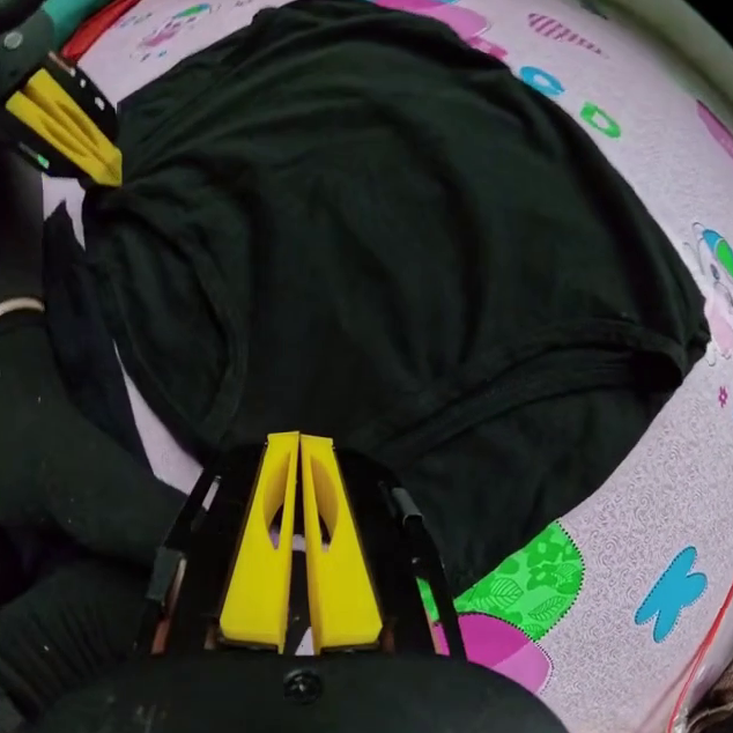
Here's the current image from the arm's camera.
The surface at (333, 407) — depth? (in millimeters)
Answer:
It's about 206 mm away.
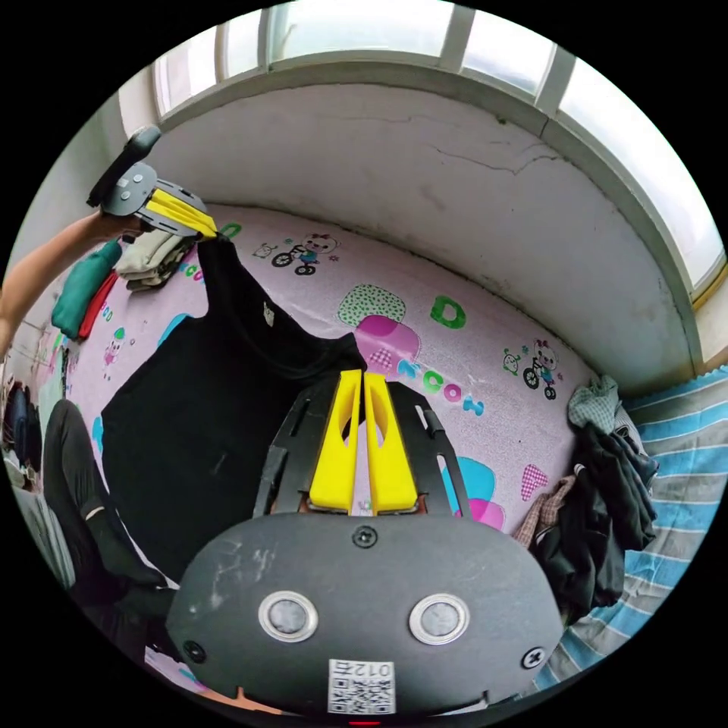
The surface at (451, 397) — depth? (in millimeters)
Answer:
It's about 448 mm away.
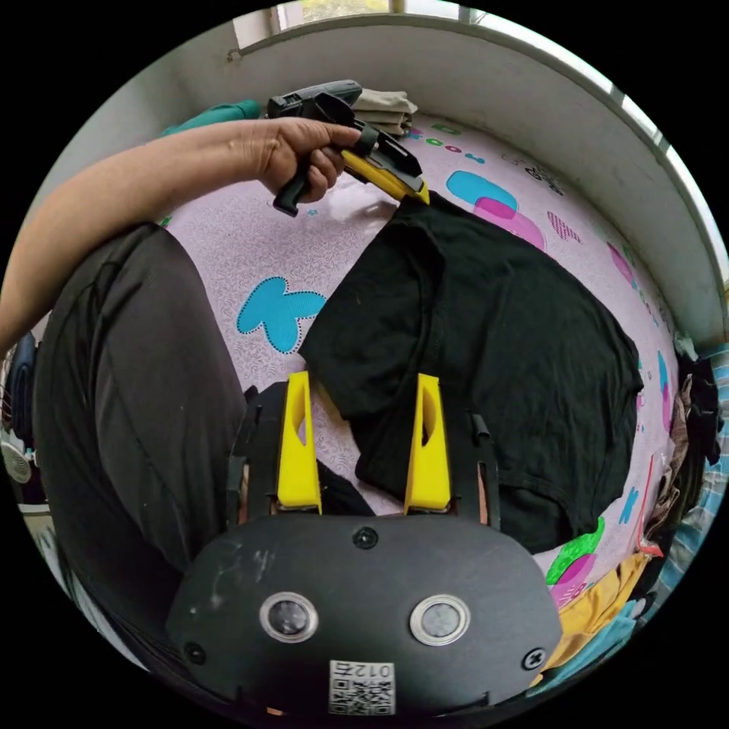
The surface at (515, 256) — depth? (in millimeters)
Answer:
It's about 220 mm away.
